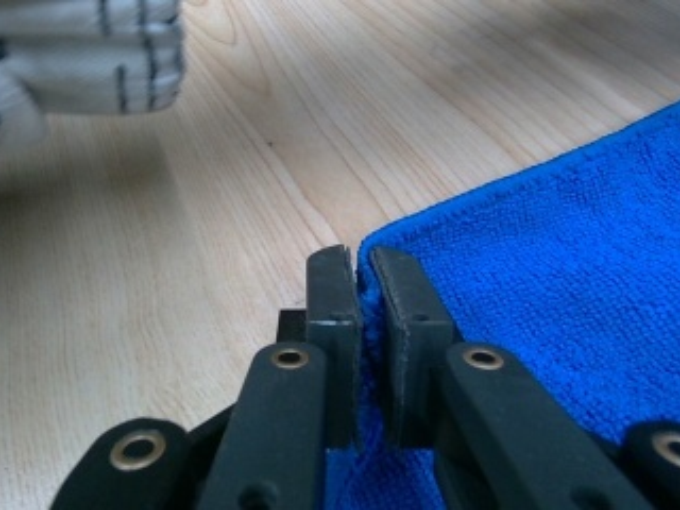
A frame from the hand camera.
Query: Work out which of the spot at (515, 49) and the cloth located at (613, 232) is closer to the camera.
Result: The cloth located at (613, 232).
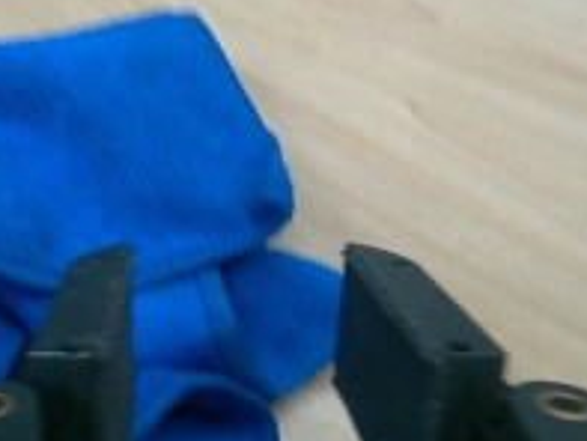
Query: Work out which of the spot at (263, 424) and the spot at (216, 224) is closer to the camera.
Result: The spot at (263, 424).
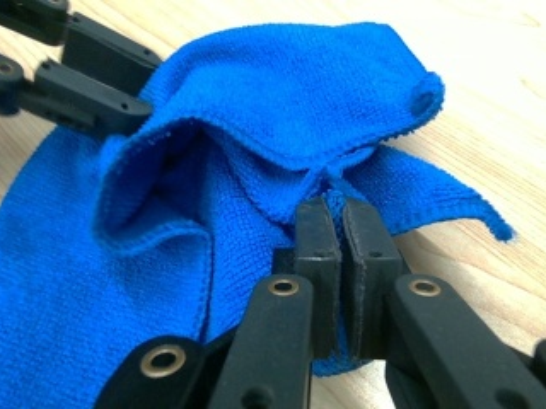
Query: Work out which of the spot at (408, 331) and the blue microfibre cloth located at (282, 94) is closer to the camera.
Result: The spot at (408, 331).
